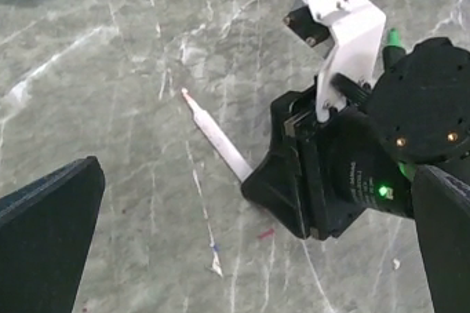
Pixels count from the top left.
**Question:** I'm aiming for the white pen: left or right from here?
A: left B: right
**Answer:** A

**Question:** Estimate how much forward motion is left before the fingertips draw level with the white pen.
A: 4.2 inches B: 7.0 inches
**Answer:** B

